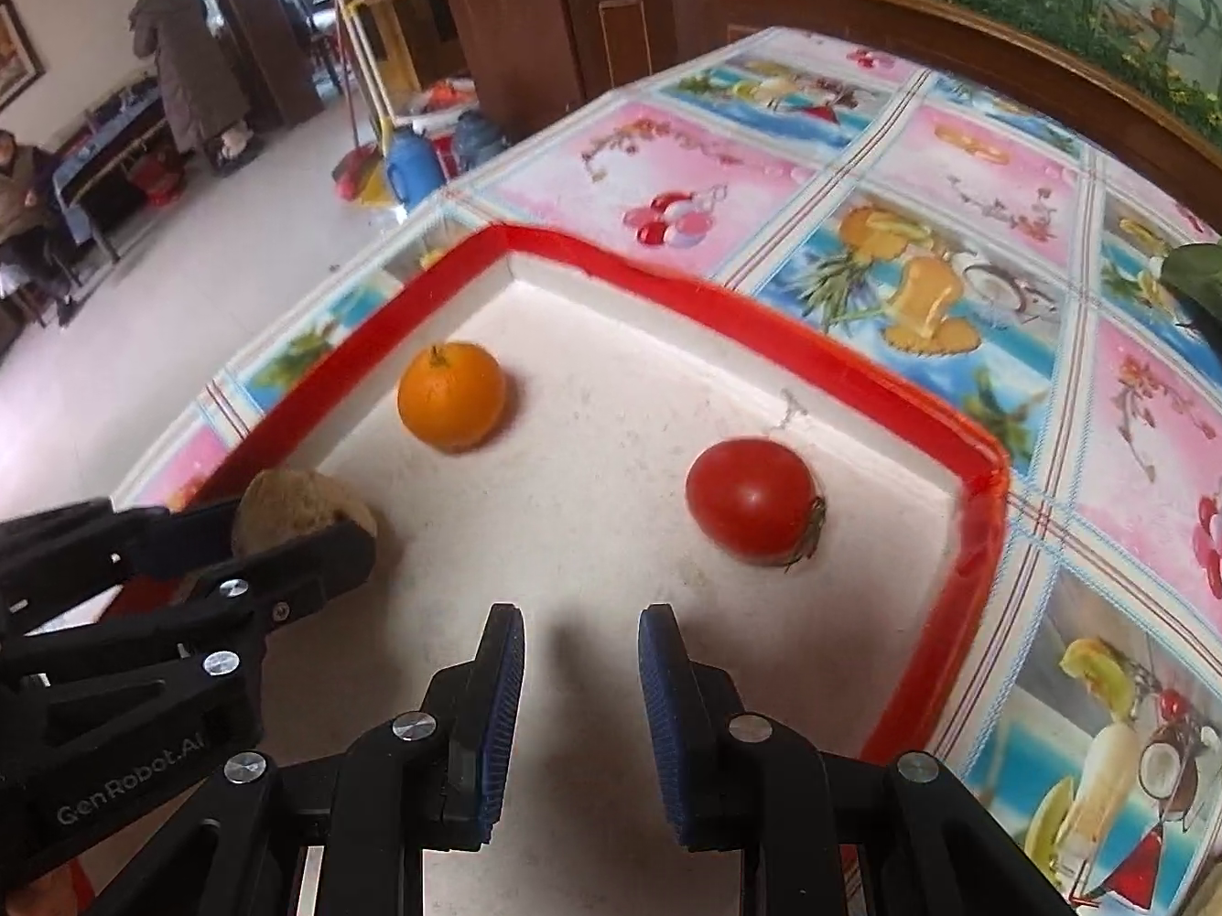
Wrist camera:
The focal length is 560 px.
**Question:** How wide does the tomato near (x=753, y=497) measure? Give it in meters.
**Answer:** 0.031

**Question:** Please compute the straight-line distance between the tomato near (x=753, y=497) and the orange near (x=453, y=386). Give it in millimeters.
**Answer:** 91

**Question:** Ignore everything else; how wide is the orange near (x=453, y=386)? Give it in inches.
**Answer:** 1.3

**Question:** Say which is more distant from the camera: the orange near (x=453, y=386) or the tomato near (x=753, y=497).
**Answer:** orange

